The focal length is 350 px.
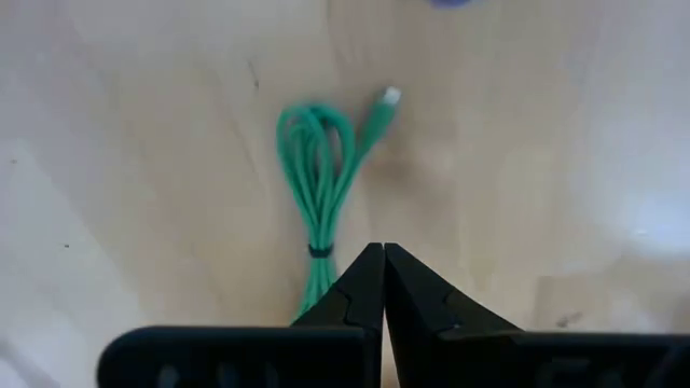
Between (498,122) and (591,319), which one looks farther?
(591,319)

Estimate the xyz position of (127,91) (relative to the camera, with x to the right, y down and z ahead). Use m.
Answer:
(-0.091, -0.044, 0.143)

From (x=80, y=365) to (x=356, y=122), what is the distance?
24.7 centimetres

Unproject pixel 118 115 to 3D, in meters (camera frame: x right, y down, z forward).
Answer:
(-0.099, -0.035, 0.148)

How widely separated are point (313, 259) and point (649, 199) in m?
0.181

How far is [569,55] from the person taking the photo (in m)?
0.144

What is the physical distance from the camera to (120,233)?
180 mm

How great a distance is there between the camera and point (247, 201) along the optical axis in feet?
0.567

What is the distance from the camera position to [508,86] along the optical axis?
14.9cm

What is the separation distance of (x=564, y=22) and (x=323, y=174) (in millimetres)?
116

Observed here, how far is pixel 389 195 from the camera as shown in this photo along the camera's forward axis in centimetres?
17.5

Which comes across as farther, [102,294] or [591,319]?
[591,319]

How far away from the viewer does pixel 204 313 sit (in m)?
0.212

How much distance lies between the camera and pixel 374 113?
0.492ft

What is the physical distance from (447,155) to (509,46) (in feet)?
0.169

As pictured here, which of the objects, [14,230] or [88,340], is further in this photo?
[88,340]

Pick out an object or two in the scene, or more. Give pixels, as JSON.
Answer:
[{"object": "green cable", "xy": [320, 162]}]

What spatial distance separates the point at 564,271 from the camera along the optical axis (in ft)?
0.680
